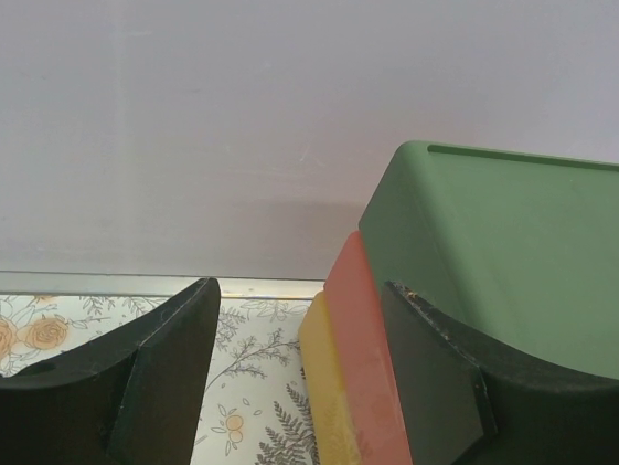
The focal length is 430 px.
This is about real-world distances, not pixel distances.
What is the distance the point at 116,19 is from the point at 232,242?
0.664ft

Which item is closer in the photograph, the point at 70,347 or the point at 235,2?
the point at 235,2

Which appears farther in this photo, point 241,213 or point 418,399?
point 241,213

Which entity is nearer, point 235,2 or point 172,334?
point 172,334

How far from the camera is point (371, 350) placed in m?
0.244

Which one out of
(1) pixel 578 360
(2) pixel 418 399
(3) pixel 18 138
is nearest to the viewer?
(2) pixel 418 399

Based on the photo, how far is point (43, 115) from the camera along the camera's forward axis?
26.8 centimetres

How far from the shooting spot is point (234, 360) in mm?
355

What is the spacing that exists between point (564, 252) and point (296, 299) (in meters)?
0.260

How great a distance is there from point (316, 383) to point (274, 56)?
232mm

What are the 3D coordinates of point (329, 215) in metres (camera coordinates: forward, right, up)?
(0.385, 0.017, 0.015)

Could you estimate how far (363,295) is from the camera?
25.2 cm

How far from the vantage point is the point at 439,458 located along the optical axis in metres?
0.090

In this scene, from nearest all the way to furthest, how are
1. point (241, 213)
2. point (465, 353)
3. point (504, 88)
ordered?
point (465, 353), point (504, 88), point (241, 213)

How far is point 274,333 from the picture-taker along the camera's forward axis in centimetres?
38.1

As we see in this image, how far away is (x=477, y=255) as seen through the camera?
7.32 inches

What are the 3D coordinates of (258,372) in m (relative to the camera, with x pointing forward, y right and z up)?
(0.355, -0.042, -0.116)

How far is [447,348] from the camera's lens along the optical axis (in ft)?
0.288

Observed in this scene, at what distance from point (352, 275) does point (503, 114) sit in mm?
177

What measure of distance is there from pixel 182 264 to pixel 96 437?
0.347m

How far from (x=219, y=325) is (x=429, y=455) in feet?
0.969

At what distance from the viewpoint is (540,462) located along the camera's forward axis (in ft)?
0.187

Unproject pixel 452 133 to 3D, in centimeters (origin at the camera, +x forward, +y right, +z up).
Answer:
(33.5, 11.1, 7.6)
